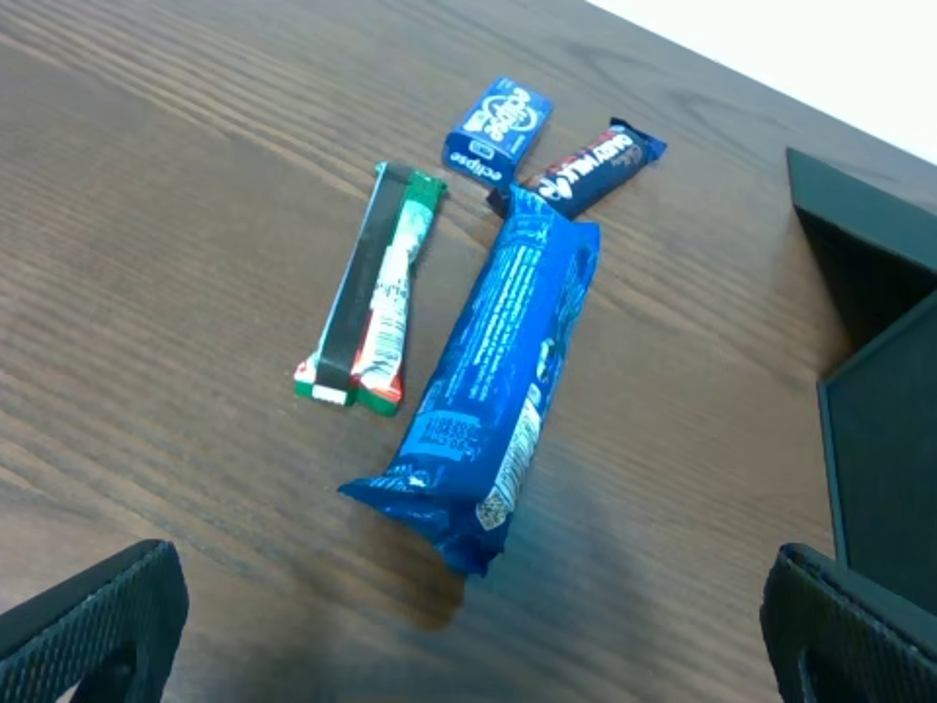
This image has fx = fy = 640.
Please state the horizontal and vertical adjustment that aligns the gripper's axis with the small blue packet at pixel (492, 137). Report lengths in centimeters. right: 1.2 centimeters / up: 2.7 centimeters
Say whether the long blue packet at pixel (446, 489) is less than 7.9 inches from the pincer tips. yes
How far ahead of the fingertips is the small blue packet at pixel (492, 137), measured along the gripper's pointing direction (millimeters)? 279 millimeters
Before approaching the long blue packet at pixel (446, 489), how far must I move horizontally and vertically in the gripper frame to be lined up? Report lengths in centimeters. left: 0.6 centimeters / down: 4.7 centimeters
